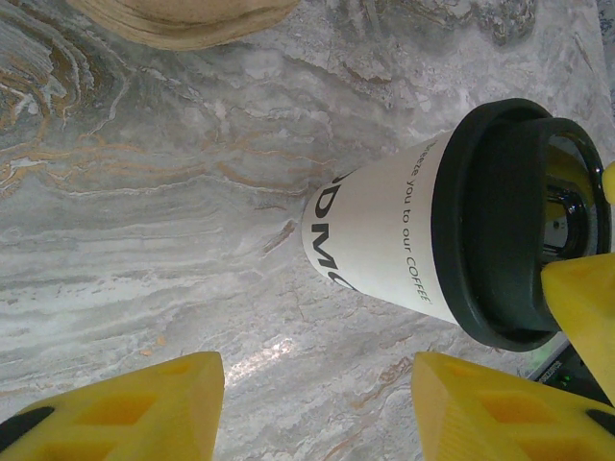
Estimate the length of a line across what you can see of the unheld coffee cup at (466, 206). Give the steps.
Real span ≈ 8.0 cm
Endpoints: (423, 312), (510, 99)
Span in pixels = sqrt((510 - 423)^2 + (312 - 99)^2) = 230 px
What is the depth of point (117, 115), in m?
0.162
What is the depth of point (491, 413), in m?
0.068
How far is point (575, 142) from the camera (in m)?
0.127
